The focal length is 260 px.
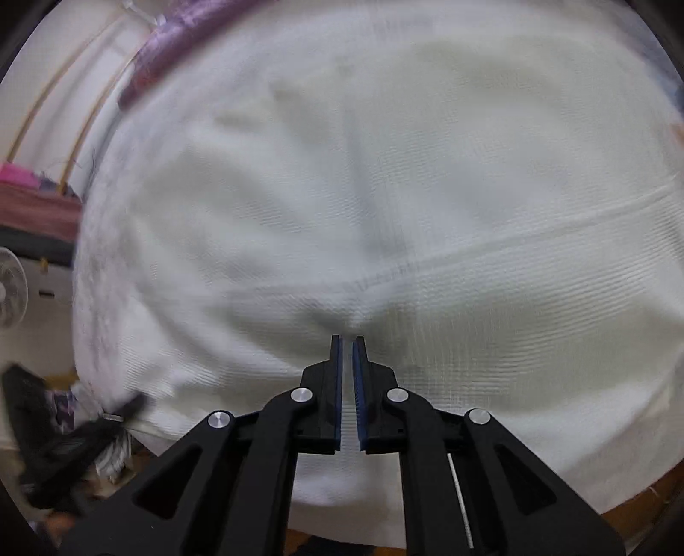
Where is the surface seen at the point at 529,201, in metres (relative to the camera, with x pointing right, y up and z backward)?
(0.144, 0.060, -0.157)

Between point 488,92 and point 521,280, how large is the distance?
0.18 meters

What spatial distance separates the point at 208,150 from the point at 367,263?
27.6 centimetres

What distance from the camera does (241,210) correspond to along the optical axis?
9.79 inches

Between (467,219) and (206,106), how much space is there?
425mm

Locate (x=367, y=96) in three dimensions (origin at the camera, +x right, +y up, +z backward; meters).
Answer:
(0.026, 0.184, -0.216)

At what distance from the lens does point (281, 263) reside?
21.9 centimetres

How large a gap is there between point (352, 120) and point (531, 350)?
24.7 cm

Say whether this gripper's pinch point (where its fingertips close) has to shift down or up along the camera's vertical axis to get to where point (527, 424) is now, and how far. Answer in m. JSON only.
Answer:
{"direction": "down", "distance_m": 0.068}

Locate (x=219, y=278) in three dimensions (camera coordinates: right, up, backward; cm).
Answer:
(-11.9, 0.1, -23.8)

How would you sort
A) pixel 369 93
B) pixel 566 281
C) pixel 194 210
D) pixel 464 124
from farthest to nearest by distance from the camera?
pixel 194 210
pixel 369 93
pixel 464 124
pixel 566 281

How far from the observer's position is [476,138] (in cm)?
17.6

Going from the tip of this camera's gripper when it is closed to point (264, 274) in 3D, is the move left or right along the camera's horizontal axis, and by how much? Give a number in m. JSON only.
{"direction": "left", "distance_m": 0.067}

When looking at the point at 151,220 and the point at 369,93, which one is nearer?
the point at 369,93

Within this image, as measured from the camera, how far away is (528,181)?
6.23 inches

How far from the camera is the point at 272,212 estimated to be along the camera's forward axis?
0.766ft

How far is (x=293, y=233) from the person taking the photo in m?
0.22

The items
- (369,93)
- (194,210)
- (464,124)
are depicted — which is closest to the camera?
(464,124)

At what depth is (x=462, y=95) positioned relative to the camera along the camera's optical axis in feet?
0.60

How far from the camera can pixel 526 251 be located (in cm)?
15.6

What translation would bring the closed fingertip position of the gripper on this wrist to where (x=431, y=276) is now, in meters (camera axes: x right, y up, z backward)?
(0.062, 0.039, -0.049)

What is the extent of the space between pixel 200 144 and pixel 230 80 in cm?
13.8

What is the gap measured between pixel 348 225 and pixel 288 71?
25.2 cm

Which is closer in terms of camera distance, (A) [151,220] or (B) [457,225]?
(B) [457,225]

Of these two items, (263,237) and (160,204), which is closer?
(263,237)

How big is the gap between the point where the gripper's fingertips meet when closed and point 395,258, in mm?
88

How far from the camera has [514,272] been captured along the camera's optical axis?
15.8 centimetres
